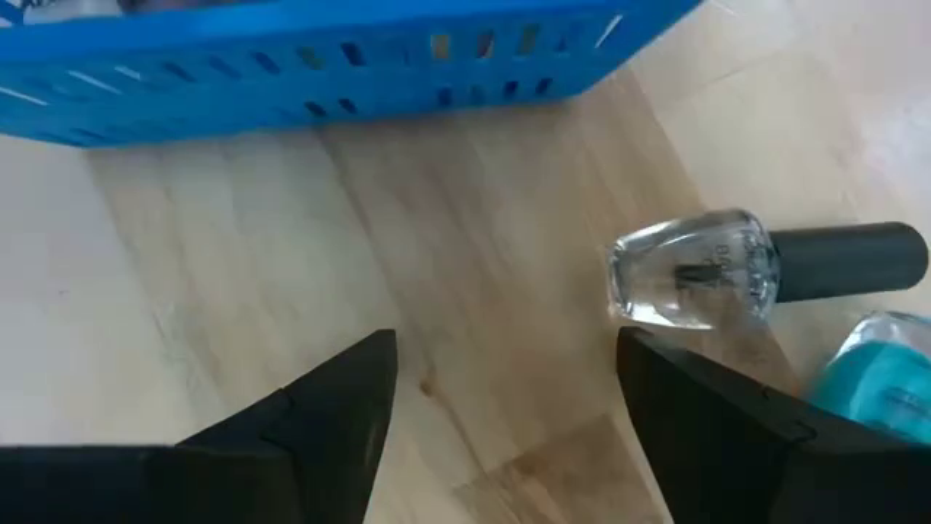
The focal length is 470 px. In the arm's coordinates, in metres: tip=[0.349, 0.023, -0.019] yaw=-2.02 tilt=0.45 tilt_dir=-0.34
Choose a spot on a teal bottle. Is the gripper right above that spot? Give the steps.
Teal bottle: at (880, 377)
Going straight down, the gripper lands at: (512, 348)
Offset right in the picture: about 0.074 m
Offset up in the picture: about -0.004 m
Picture right, in the arm's axes = (cos(yaw), sin(yaw)) = (cos(-2.02), sin(-2.02)) = (-0.434, -0.901)
Picture up, in the arm's axes = (-sin(yaw), cos(yaw)) = (0.901, -0.434)
Move = offset right * picture right + offset up * picture up = 0.074 * (-0.434, -0.901) + (-0.004) * (0.901, -0.434) = (-0.036, -0.065) m
Target = tip + move = (0.349, 0.023) + (-0.036, -0.065) = (0.313, -0.042) m
Distance to move = sqrt((-0.036)^2 + (-0.065)^2) = 0.074 m
Lined up (within 0.02 m)? 0.074 >= 0.02, so no
